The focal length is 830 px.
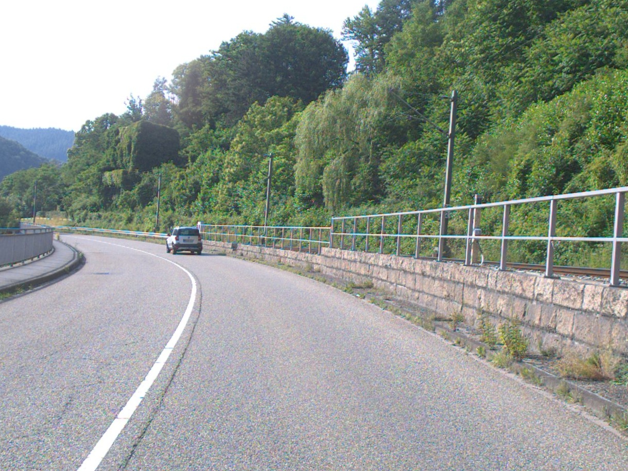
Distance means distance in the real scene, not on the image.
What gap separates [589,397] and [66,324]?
8914 mm

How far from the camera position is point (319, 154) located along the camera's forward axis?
65140 millimetres

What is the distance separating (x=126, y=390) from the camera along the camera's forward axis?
790 centimetres

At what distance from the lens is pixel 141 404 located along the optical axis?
7.32 metres

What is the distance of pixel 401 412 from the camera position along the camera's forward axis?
713 cm

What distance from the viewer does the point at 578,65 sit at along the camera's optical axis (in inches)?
1796

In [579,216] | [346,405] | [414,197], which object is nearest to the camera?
[346,405]

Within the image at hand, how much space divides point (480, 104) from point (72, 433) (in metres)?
50.9

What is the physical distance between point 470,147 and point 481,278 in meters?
37.9

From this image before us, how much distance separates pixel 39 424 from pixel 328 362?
13.6 feet

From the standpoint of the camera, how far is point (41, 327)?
13.1 metres

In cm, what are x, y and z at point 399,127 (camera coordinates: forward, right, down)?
(5894, 604, -729)

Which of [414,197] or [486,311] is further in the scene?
[414,197]

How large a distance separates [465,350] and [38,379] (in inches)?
221

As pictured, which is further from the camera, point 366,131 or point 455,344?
point 366,131

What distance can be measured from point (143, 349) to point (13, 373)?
2256mm

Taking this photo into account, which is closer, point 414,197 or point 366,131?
point 414,197

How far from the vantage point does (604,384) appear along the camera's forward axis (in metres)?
8.09

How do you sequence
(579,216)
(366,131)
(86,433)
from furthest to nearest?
(366,131) > (579,216) > (86,433)

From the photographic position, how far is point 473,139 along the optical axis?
53789mm

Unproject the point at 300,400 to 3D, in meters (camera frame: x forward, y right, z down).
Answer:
(7.58, -0.12, 1.43)

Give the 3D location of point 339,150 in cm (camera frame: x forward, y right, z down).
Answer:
(6220, 194, -608)

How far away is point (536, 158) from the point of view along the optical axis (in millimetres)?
35894
